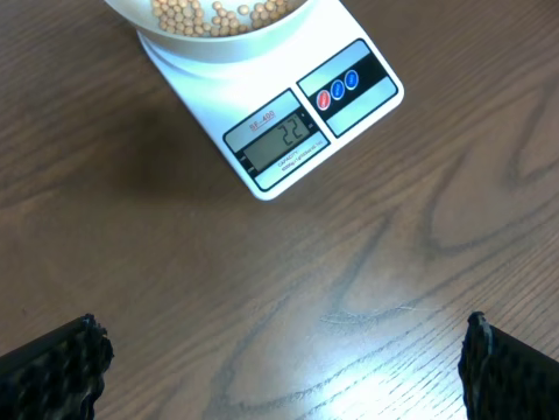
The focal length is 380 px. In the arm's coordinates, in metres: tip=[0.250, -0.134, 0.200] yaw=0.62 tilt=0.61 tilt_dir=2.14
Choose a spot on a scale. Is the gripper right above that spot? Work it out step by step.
Scale: at (281, 105)
Where the gripper would land: (276, 293)
Offset right in the picture ≈ 0.001 m
Offset up in the picture ≈ 0.146 m
Picture right, in the arm's axes = (cos(yaw), sin(yaw)) = (cos(0.62), sin(0.62)) = (0.814, 0.581)
Picture up, in the arm's axes = (-sin(yaw), cos(yaw)) = (-0.581, 0.814)
Move = offset right * picture right + offset up * picture up = 0.001 * (0.814, 0.581) + 0.146 * (-0.581, 0.814) = (-0.084, 0.119) m
Goal = tip + move = (0.250, -0.134) + (-0.084, 0.119) = (0.166, -0.015) m
Length of the move = sqrt((-0.084)^2 + 0.119^2) = 0.146 m
Lined up (within 0.02 m)? 0.146 >= 0.02, so no
